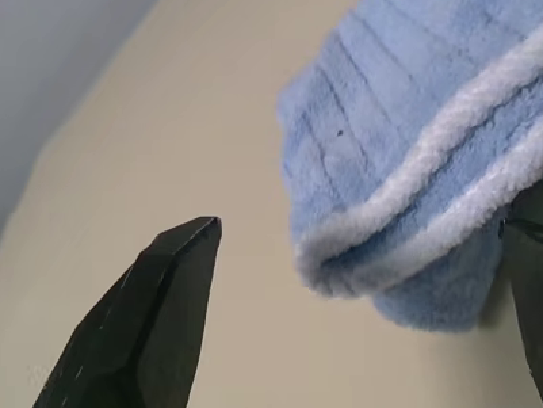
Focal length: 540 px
Is the surface at (505, 137) less than 6 centimetres from the camera? Return a boolean. False
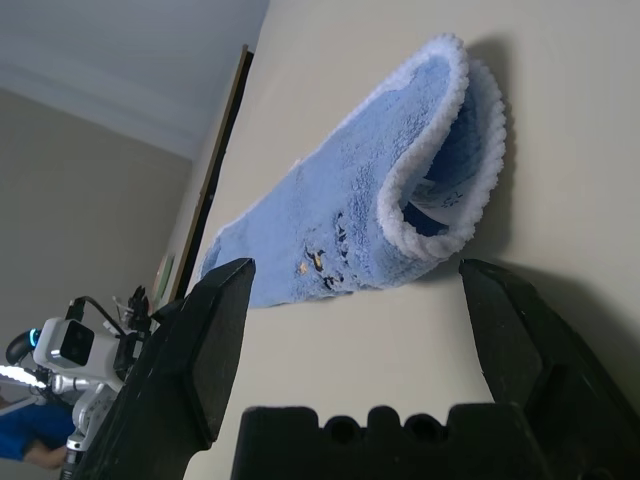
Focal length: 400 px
Is the surface at (582, 435) less than 10 centimetres from the camera? Return a boolean. True
